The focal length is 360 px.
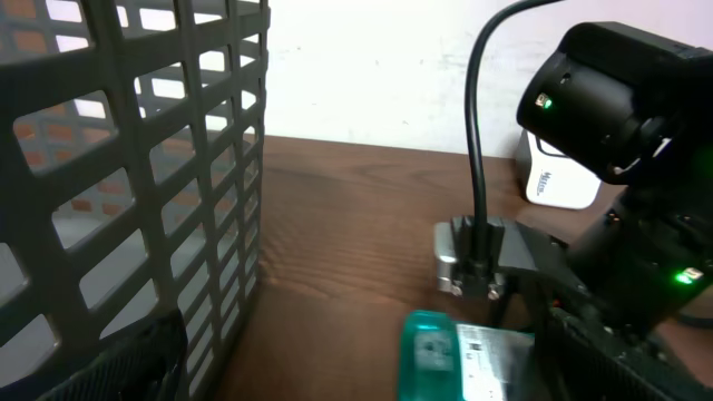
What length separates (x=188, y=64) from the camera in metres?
0.128

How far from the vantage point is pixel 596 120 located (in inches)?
7.49

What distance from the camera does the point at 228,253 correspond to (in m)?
0.208

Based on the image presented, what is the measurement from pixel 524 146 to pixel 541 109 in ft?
1.097

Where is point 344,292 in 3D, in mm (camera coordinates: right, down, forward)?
(-13, 81, 323)

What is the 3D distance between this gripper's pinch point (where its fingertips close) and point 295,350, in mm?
198

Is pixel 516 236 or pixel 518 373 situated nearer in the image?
pixel 518 373

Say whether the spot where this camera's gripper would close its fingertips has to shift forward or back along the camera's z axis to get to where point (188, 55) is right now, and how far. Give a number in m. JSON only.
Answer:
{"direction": "forward", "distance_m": 0.032}

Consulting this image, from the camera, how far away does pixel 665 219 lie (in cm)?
17.3

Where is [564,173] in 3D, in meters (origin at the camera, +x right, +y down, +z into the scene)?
(0.255, -0.035, 0.447)

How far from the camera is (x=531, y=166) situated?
0.465 meters

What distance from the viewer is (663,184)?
0.581ft

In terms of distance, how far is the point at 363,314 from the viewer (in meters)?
0.305

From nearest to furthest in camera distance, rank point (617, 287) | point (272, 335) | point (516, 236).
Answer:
point (617, 287)
point (516, 236)
point (272, 335)

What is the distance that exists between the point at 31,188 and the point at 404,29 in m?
0.513

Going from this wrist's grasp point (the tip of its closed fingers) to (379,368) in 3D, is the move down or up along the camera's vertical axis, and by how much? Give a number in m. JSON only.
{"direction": "down", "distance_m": 0.089}

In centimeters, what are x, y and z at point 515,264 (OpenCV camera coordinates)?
(9.0, 3.6, 20.7)

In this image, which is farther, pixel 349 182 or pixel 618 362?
pixel 349 182

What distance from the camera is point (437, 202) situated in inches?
18.34

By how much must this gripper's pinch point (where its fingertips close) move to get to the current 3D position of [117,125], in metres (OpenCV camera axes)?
(-0.066, -0.055, 0.005)

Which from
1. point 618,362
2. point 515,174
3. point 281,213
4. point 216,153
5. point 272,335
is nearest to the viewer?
point 618,362

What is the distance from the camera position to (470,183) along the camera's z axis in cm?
51.7

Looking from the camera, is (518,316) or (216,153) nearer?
(216,153)

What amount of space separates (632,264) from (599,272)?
16 millimetres

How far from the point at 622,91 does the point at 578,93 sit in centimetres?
1.9

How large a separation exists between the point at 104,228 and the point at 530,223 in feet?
1.452

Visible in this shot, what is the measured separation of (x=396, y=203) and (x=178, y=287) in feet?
1.080
